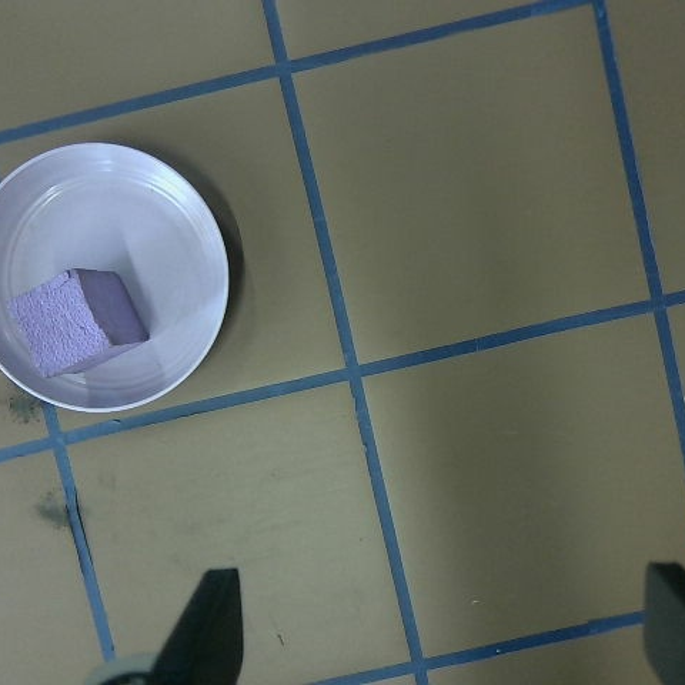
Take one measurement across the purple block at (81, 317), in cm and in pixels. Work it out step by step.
Physical size ≈ 7.6 cm
Edge pixels: (29, 344), (128, 295)
Size in the image = √((128 - 29)² + (344 - 295)²) = 110 px
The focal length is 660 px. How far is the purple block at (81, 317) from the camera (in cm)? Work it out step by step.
Distance from the camera = focal length · physical size / size in the image = 660 · 7.6 / 110 = 45.6 cm
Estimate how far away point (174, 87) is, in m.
0.506
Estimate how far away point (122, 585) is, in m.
0.524
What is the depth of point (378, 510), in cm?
51.7
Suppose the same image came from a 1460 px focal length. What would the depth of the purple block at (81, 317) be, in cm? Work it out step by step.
Distance from the camera = focal length · physical size / size in the image = 1460 · 7.6 / 110 = 100.9 cm
